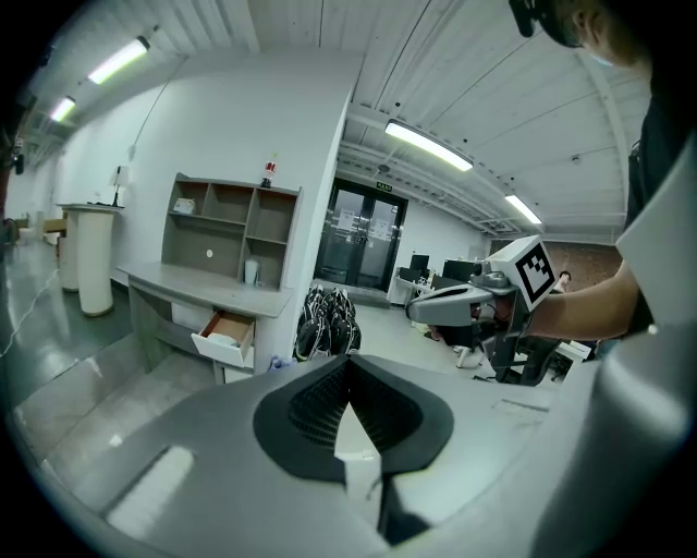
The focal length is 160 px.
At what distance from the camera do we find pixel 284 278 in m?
0.942

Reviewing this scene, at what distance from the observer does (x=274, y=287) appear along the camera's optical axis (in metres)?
0.973

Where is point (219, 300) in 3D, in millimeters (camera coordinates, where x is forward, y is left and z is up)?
(581, 537, -103)

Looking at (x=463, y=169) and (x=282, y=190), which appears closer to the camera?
(x=282, y=190)

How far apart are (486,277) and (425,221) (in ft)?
14.163

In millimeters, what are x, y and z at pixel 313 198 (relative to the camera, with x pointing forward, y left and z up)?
(975, 223, 486)

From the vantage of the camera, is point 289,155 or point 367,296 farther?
point 367,296

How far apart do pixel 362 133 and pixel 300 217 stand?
7.322 ft

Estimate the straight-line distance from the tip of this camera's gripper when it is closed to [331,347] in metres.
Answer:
1.415

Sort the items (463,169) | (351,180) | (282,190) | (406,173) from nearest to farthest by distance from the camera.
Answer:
(282,190)
(463,169)
(406,173)
(351,180)

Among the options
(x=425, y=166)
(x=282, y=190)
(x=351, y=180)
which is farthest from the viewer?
(x=351, y=180)

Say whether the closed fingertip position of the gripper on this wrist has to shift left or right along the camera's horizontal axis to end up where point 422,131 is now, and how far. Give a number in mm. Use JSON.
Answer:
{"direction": "right", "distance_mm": 811}

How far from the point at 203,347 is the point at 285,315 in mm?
592

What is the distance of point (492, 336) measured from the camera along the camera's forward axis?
16.4 cm

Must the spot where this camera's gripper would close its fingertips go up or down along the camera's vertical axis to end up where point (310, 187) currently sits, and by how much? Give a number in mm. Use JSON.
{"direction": "up", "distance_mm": 609}

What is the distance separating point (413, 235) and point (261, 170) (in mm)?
3708

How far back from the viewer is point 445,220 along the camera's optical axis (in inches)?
154.47

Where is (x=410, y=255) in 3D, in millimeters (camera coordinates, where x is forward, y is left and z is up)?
(3923, -1530, 497)

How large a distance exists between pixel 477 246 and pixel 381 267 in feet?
10.242

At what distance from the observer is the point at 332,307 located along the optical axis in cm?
202.7

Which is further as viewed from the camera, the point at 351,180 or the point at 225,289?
the point at 351,180

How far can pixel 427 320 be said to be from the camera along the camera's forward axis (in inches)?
7.36

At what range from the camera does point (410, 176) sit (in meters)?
3.019

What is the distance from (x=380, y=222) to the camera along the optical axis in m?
3.784

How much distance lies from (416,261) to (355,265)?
53.77 inches

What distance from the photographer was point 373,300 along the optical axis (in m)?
3.627

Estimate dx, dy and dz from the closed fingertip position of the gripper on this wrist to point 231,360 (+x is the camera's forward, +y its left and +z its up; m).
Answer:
(0.409, 0.462, -0.276)
